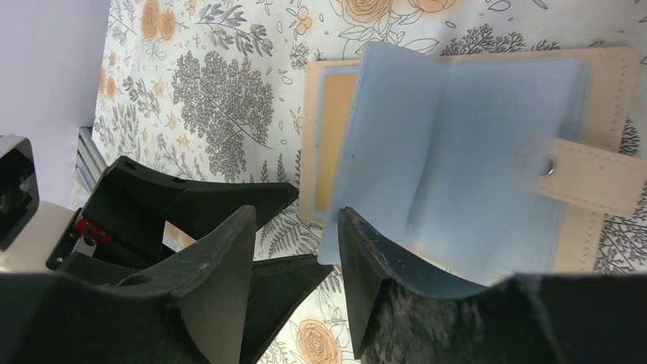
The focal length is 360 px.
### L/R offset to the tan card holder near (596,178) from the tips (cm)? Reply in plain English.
That's 11 cm right.

